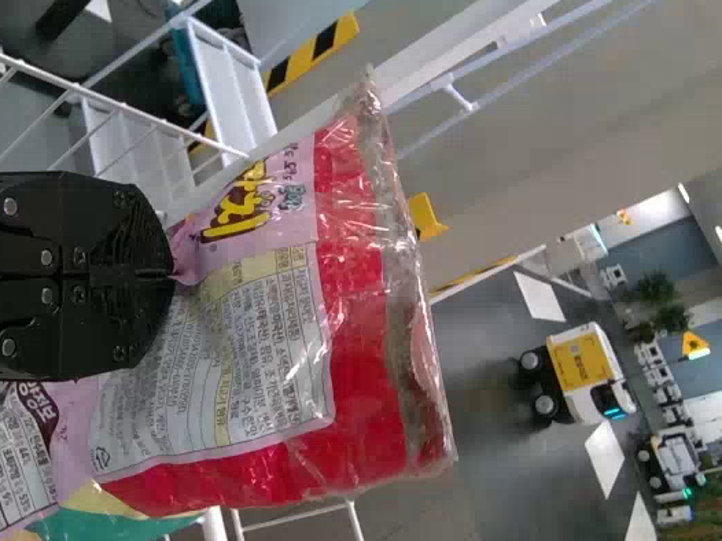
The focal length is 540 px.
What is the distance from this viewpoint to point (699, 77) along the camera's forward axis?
109.7cm

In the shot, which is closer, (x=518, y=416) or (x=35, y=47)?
(x=35, y=47)

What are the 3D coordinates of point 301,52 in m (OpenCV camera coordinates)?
(-0.181, -0.660, 1.634)

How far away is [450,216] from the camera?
4.492ft

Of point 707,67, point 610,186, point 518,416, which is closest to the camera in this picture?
point 707,67

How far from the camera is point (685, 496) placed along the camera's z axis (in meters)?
6.928

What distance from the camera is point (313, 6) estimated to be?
1.650 meters

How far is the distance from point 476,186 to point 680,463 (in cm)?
741.3

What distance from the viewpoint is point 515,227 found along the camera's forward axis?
1627 mm

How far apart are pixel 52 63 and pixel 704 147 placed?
1.812 meters

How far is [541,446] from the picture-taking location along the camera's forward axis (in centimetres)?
430.5

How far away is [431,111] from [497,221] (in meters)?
0.359

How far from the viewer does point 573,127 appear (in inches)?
47.77

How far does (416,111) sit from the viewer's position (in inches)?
56.11

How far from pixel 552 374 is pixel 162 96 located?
11.760ft

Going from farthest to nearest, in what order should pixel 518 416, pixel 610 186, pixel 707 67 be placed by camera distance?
pixel 518 416, pixel 610 186, pixel 707 67

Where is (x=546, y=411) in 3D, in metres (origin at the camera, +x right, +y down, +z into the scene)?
(1.457, 1.106, 4.227)

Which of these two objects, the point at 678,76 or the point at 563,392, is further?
the point at 563,392

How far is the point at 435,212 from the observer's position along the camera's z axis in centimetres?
137.4

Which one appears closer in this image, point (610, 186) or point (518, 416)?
point (610, 186)

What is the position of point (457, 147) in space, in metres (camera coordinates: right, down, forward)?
(0.242, -0.307, 1.355)

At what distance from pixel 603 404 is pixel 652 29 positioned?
136.04 inches

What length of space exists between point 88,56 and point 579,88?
4.655 feet
